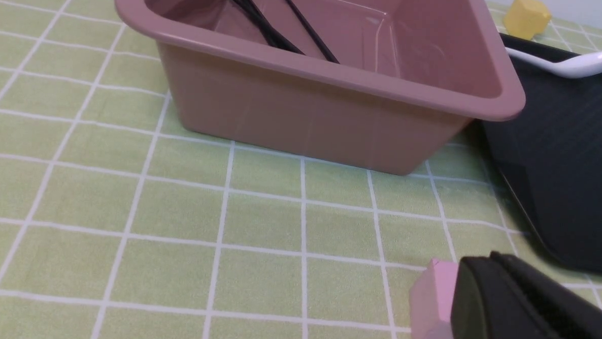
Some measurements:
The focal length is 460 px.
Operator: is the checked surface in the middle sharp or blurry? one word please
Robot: sharp
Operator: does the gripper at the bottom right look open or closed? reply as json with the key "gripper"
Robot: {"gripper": "closed"}
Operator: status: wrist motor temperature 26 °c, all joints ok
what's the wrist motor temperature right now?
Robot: 26 °c
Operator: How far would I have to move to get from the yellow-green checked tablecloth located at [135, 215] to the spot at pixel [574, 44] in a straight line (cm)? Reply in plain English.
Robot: Close to 55.8 centimeters.
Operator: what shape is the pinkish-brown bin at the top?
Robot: rectangular with rounded corners
